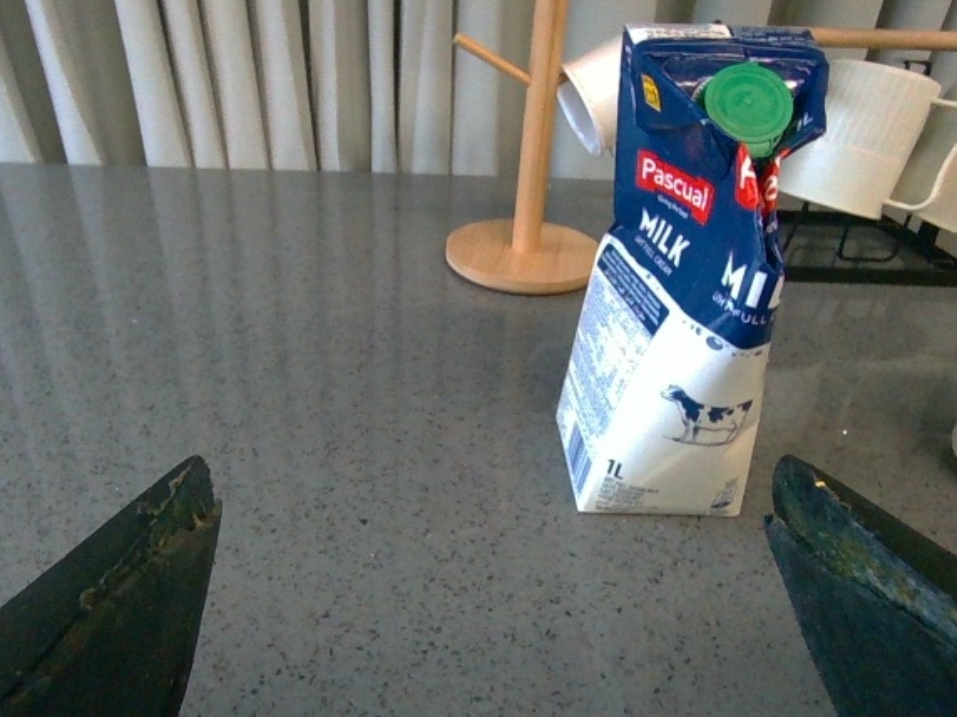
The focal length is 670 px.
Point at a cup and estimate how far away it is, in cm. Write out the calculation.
Location: (586, 97)
Edges: (585, 145), (591, 50)
Apparent size = √((591 - 585)² + (145 - 50)²) = 95 px
Real size ≈ 6.7 cm
Depth = focal length · real size / apparent size = 670 · 6.7 / 95 = 47.3 cm
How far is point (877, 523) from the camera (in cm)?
8.1
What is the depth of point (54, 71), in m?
0.69
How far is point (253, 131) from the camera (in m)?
0.72
